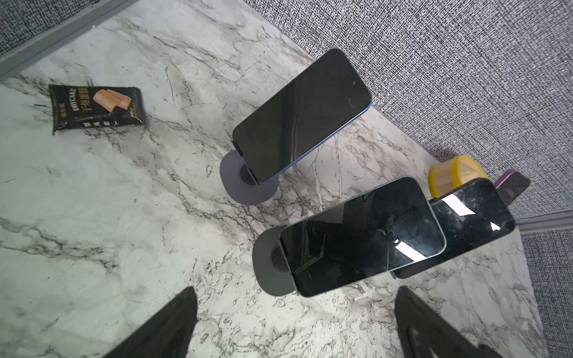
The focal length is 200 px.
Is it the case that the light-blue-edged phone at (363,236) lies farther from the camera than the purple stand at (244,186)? no
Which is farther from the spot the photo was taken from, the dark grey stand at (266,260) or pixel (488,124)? pixel (488,124)
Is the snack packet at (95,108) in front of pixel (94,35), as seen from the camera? yes
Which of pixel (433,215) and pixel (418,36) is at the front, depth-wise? pixel (433,215)
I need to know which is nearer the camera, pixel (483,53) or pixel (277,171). pixel (277,171)
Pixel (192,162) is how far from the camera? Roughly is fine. 26 cm
